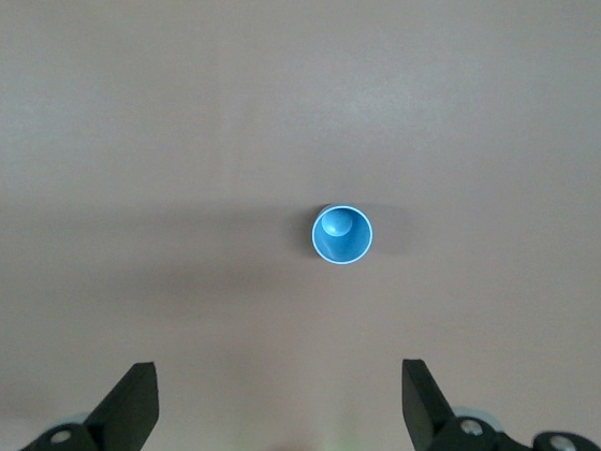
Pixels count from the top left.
Question: How far is the cup from where the picture was taken? Roughly is fine. Not visible? Then just say NOT_FOUND.
Answer: Roughly 0.64 m.

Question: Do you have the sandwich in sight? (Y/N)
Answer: N.

